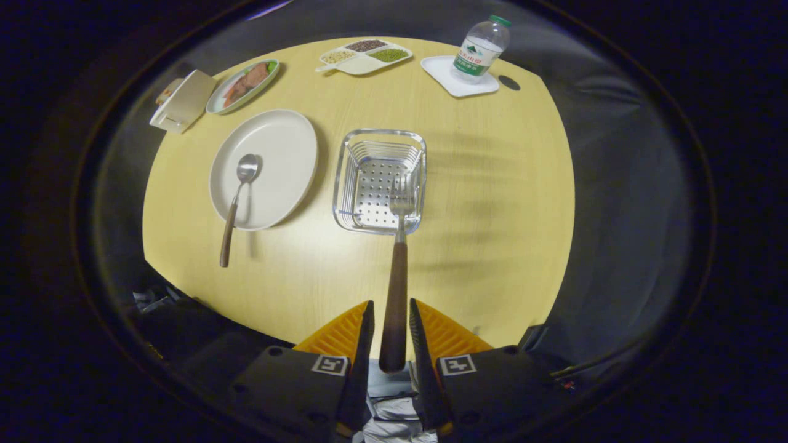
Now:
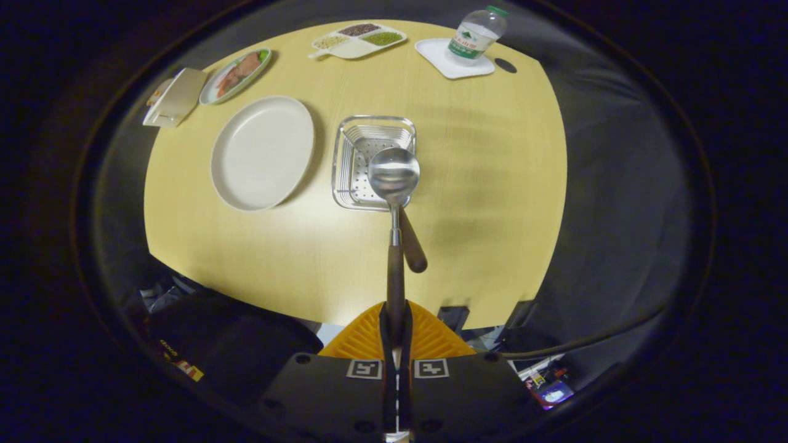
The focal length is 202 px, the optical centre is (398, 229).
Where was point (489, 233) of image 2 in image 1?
[499, 257]
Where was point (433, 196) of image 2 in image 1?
[440, 219]
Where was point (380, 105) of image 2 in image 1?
[386, 124]
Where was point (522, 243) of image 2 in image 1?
[532, 266]
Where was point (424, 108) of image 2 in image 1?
[430, 127]
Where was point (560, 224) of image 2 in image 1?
[569, 245]
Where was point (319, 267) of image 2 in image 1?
[316, 292]
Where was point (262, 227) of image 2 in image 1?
[259, 246]
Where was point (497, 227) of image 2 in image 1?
[506, 251]
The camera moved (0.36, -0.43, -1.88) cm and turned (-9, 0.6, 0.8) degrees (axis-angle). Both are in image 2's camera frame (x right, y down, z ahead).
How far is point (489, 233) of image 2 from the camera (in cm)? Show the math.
In image 1: (499, 257)
Lens distortion: too large to triangulate
Estimated depth ≈ 30.9 cm
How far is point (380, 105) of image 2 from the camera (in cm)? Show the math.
In image 1: (386, 124)
Lens distortion: too large to triangulate
Estimated depth ≈ 25.1 cm
